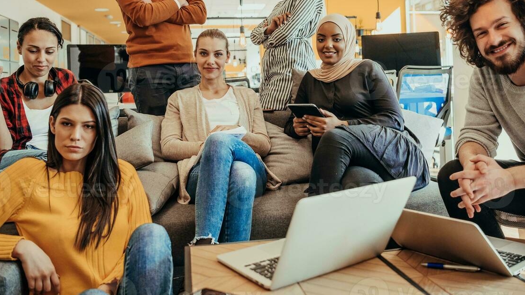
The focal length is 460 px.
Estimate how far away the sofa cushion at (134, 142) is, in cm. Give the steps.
Opposite edges: (136, 126), (136, 169)
True size across the view ≈ 19.9 cm
Apparent size = 169 - 126 = 43 px
Distance = focal length × true size / apparent size = 460 × 19.9 / 43 = 212.9 cm
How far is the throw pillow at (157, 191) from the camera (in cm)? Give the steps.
Opposite edges: (155, 161), (155, 214)
True size across the view ≈ 22.4 cm
Apparent size = 214 - 161 = 53 px
Distance = focal length × true size / apparent size = 460 × 22.4 / 53 = 194.4 cm
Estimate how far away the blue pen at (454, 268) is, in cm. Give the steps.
Opposite edges: (421, 264), (480, 270)
True size across the view ≈ 13.2 cm
Apparent size = √((480 - 421)² + (270 - 264)²) = 59 px
Distance = focal length × true size / apparent size = 460 × 13.2 / 59 = 102.9 cm
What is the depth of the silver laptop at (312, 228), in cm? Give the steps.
Opposite edges: (217, 258), (410, 193)
True size across the view ≈ 40.8 cm
Apparent size = √((410 - 217)² + (258 - 193)²) = 204 px
Distance = focal length × true size / apparent size = 460 × 40.8 / 204 = 92.0 cm
